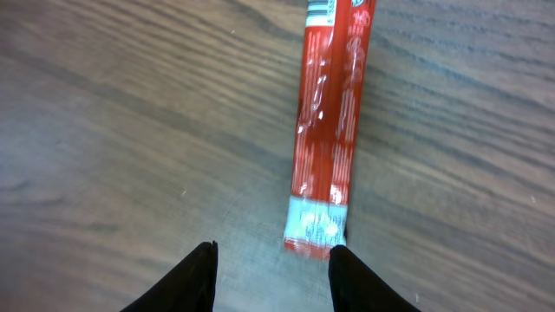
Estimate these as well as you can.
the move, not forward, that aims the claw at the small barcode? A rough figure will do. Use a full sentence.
To aim the arm at the small barcode, jog it 21 mm right and 76 mm up.
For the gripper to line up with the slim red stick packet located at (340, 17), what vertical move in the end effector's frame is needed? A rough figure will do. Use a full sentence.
In the tool frame, the up-or-down offset from the tool line to the slim red stick packet is 75 mm up.
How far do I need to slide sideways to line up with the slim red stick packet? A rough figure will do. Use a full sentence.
In the left-right direction, the slim red stick packet is displaced from the claw by 29 mm right.
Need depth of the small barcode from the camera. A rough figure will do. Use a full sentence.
Judging by eye, the small barcode is 127 mm from the camera.
